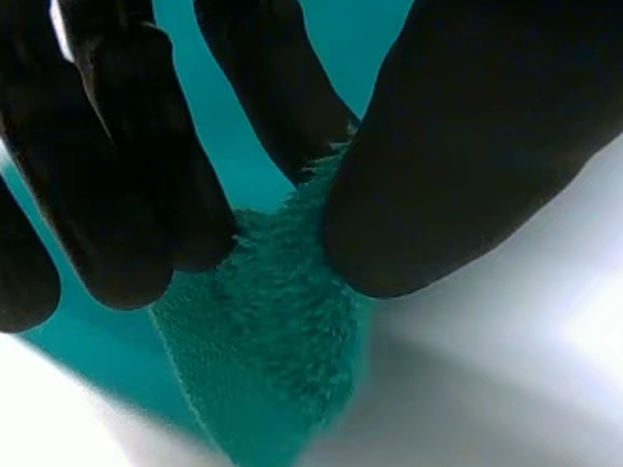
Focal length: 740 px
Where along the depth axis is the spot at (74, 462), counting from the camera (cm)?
It's roughly 24.2 cm from the lens.
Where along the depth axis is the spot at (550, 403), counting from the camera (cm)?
It's roughly 18.5 cm from the lens.
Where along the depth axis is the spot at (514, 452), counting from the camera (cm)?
It's roughly 18.2 cm from the lens.
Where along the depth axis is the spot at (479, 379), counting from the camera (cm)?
It's roughly 19.6 cm from the lens.
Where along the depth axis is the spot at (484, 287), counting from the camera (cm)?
It's roughly 21.0 cm from the lens.
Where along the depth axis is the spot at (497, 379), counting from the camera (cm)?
It's roughly 19.4 cm from the lens.
